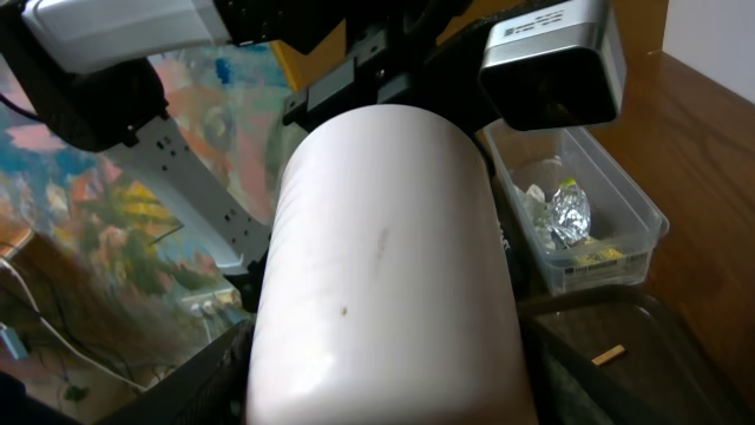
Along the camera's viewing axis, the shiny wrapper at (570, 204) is 53 cm out.
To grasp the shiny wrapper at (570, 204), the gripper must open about 6 cm.
